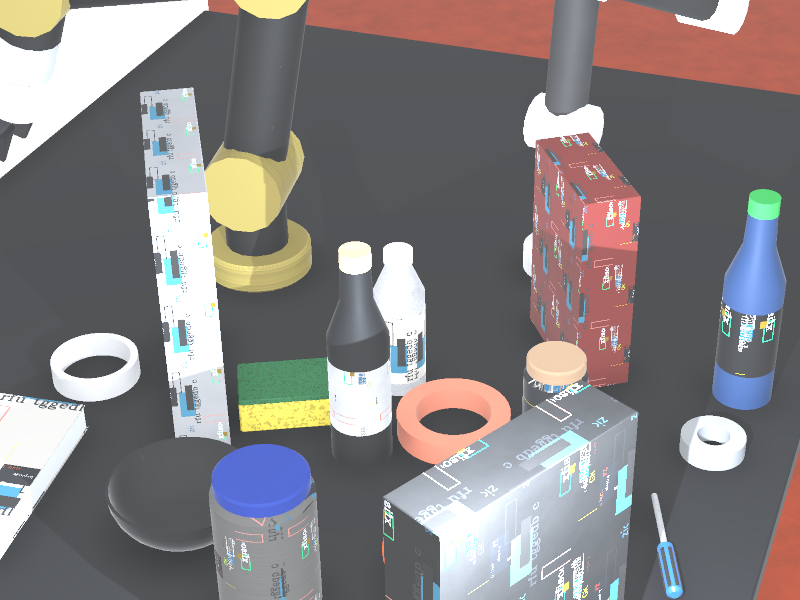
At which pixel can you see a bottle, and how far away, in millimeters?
[751,310], 1579 millimeters

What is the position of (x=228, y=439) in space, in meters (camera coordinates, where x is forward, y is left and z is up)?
(1.599, 0.169, -0.138)

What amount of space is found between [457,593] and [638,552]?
384 millimetres

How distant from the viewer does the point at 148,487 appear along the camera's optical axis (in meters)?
1.530

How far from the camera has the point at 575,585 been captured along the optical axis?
123.7 centimetres

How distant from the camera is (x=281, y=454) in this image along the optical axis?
53.56 inches

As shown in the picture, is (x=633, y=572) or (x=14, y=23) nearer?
(x=633, y=572)

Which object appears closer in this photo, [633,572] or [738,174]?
[633,572]

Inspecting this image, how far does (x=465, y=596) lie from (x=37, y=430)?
2.004 ft

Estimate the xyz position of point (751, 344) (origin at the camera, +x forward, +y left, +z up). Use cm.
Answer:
(160.0, -34.8, -4.4)

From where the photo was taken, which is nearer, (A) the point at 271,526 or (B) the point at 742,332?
(A) the point at 271,526

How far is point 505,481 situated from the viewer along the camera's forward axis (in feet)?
3.714

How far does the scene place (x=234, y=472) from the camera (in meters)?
1.341

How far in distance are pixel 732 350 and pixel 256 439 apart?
483 mm

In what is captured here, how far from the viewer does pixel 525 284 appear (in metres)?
1.850

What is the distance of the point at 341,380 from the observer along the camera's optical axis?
152.3 cm

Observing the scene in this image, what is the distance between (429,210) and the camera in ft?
6.549

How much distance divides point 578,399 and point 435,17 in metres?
3.499
